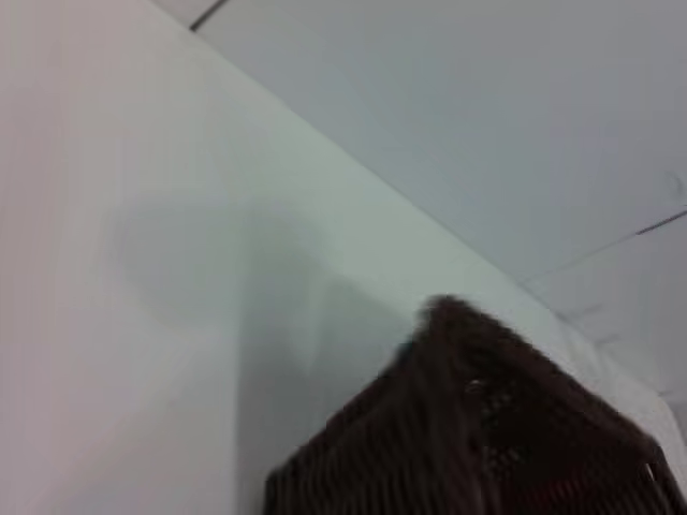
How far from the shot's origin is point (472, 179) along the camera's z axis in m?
0.47

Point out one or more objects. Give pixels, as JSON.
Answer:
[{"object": "basket", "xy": [494, 440]}]

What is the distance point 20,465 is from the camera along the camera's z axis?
202 mm

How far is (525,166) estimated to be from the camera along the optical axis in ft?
1.53

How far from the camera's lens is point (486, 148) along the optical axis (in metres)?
0.45
